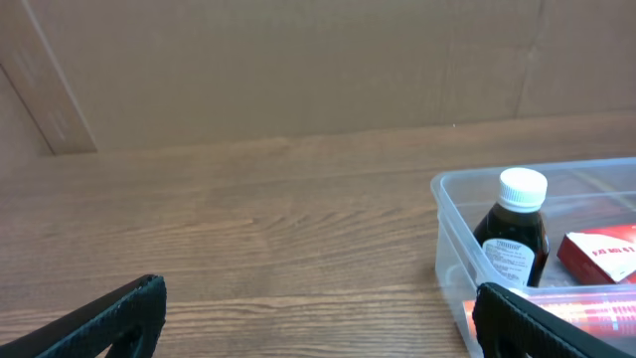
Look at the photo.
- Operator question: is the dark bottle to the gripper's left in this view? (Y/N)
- N
